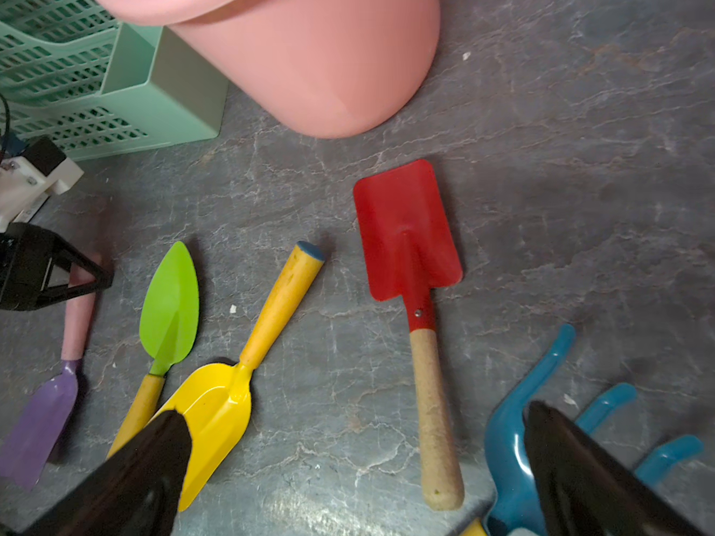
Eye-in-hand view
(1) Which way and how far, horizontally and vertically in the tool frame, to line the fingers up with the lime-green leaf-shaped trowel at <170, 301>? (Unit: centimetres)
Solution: 17.5 cm left, 12.8 cm down.
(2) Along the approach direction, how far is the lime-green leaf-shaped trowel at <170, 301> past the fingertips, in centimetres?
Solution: ~21.4 cm.
